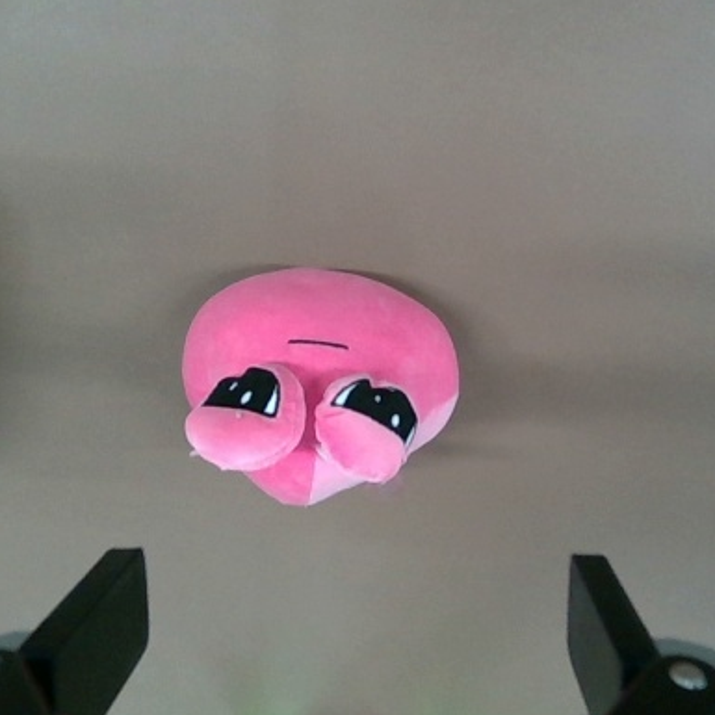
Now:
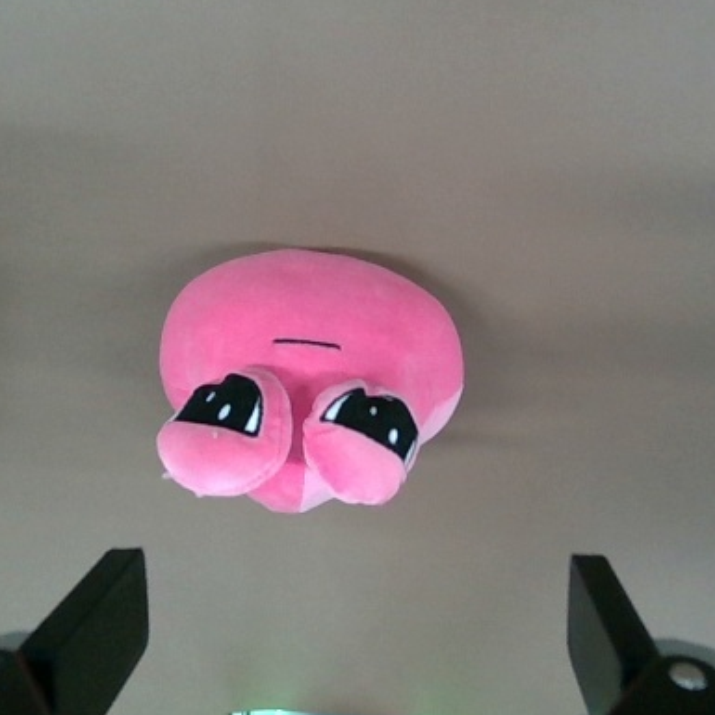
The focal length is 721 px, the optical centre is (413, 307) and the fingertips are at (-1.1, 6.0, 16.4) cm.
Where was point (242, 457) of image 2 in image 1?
[262, 434]
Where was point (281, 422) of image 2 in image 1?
[296, 407]
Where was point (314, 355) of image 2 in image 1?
[325, 354]
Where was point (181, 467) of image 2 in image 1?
[207, 444]
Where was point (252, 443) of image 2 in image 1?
[270, 422]
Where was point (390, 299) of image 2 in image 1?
[393, 310]
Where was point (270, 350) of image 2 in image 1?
[285, 349]
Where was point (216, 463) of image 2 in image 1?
[239, 439]
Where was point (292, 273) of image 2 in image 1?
[305, 286]
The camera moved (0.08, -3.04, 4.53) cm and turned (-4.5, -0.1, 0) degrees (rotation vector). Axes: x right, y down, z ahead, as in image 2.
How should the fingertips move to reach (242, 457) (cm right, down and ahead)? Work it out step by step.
Match in image 1: (262, 434)
Lens distortion: small
Without the rotation = (262, 434) rotated by (4.5, 0.1, 0) degrees = (265, 376)
Parallax in y = 376 - 457 = -81 px
Pixels from centre = 376 - 307 = 69 px
Depth = (focal length * move down - pixels from centre * move ahead) / parallax = (721 * (-3.04) - 69 * 4.53) / (-81) = (-2191.84 - 312.57) / (-81) = -2504.41 / (-81) = 30.9 cm
Right of the camera = (x - centre x) * depth / focal length = (242 - 413) * 30.9 / 721 = -7.3 cm
Down from the camera = (y - centre y) * depth / focal length = (457 - 307) * 30.9 / 721 = 6.4 cm
From the fingertips = (right, down, depth) - fingertips = (-7.3, 6.4, 30.9) - (-1.1, 6.0, 16.4) = (-6.2, 0.4, 14.5) cm
Would the fingertips close on that exact spot? no
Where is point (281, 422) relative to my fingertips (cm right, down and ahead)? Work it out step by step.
Match in image 1: (296, 407)
Lens distortion: small
Without the rotation = (296, 407) rotated by (4.5, 0.1, 0) degrees = (298, 350)
Parallax in y = 350 - 422 = -72 px
Pixels from centre = 350 - 307 = 43 px
Depth = (focal length * move down - pixels from centre * move ahead) / parallax = (721 * (-3.04) - 43 * 4.53) / (-72) = (-2191.84 - 194.79) / (-72) = -2386.63 / (-72) = 33.1 cm
Right of the camera = (x - centre x) * depth / focal length = (281 - 413) * 33.1 / 721 = -6.1 cm
Down from the camera = (y - centre y) * depth / focal length = (422 - 307) * 33.1 / 721 = 5.3 cm
From the fingertips = (right, down, depth) - fingertips = (-6.1, 5.3, 33.1) - (-1.1, 6.0, 16.4) = (-5.0, -0.7, 16.7) cm
Would the fingertips close on that exact spot? no
